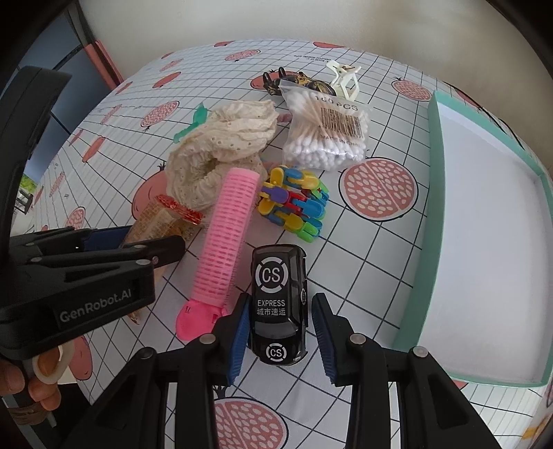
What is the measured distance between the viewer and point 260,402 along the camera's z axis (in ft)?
0.355

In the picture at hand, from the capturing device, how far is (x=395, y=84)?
20.4cm

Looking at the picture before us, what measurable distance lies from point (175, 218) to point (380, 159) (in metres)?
0.174

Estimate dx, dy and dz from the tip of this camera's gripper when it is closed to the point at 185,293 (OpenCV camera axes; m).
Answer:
(-0.070, 0.000, 0.011)

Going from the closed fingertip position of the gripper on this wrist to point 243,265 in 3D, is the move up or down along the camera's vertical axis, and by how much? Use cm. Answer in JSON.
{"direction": "up", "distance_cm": 2.2}

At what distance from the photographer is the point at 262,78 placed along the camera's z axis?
23.3 cm

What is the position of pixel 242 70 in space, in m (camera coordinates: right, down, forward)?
(-0.060, -0.277, 0.253)

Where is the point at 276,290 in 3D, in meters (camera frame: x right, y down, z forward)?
(-0.002, 0.025, 0.111)

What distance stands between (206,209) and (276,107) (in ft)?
0.475

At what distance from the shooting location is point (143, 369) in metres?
0.054

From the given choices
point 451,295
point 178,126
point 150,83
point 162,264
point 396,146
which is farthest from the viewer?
point 150,83

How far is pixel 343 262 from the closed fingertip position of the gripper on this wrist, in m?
0.047

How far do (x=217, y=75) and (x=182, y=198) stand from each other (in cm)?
27.3

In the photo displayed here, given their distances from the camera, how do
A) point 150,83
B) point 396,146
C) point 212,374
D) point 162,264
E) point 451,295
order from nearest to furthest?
point 212,374 → point 451,295 → point 162,264 → point 396,146 → point 150,83

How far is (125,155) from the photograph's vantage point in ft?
0.717

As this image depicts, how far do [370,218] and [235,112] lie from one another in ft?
0.446

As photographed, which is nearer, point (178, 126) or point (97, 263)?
point (97, 263)

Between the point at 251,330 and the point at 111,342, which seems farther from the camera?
the point at 111,342

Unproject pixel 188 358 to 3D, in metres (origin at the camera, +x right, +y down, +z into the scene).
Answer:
(-0.033, 0.041, 0.063)

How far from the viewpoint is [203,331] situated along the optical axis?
11.5cm

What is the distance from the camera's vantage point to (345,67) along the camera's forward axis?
15.7 cm

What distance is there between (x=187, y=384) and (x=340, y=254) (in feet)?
0.378

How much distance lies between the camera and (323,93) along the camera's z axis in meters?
0.145

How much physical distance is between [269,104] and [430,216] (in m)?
0.156

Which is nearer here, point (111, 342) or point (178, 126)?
point (111, 342)

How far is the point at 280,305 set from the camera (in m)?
0.108

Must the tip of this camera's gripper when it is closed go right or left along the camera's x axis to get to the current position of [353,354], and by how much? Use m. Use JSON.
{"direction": "right", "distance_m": 0.027}
